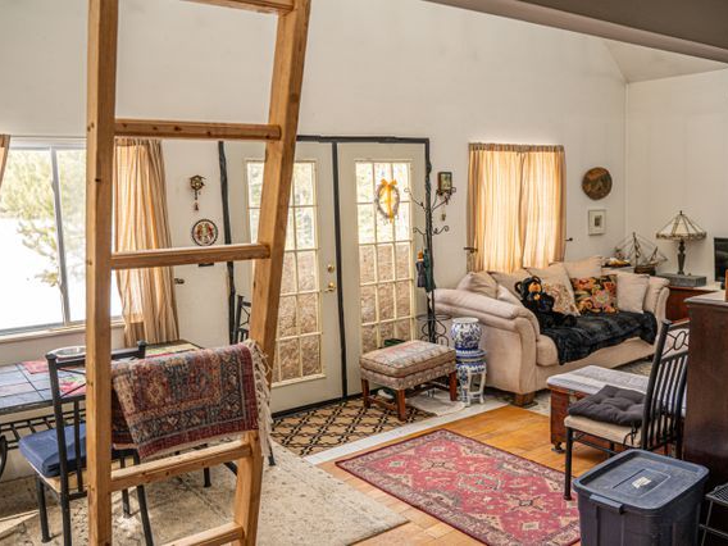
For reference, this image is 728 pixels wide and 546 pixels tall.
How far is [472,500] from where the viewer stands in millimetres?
3791

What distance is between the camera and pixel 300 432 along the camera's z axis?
4934 millimetres

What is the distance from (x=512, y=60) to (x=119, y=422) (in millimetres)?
5794

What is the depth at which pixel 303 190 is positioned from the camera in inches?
209

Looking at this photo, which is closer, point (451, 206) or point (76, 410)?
point (76, 410)

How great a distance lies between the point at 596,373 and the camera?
443 cm

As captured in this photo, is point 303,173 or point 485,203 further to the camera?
point 485,203

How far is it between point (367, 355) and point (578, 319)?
6.79 ft

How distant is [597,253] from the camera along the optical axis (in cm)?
759

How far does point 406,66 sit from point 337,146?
3.27 ft

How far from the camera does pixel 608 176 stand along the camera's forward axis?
24.7ft

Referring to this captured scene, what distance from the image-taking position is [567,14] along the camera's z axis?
2281mm

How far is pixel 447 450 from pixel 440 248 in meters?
2.12

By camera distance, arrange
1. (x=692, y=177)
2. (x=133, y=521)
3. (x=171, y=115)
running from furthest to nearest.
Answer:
1. (x=692, y=177)
2. (x=171, y=115)
3. (x=133, y=521)

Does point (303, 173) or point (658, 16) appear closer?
point (658, 16)

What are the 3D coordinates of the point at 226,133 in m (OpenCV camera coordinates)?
(-0.31, -0.31, 1.53)

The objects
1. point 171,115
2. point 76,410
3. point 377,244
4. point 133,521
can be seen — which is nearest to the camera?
point 76,410

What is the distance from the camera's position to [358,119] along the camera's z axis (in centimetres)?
552

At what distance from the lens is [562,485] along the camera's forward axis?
12.9ft

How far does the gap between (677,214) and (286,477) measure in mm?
5381

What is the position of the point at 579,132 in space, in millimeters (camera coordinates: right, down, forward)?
(2299, -1494, 7258)

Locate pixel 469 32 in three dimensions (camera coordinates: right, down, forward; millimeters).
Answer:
(949, -2156, 6117)

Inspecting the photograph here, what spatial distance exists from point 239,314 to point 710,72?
5.56 meters
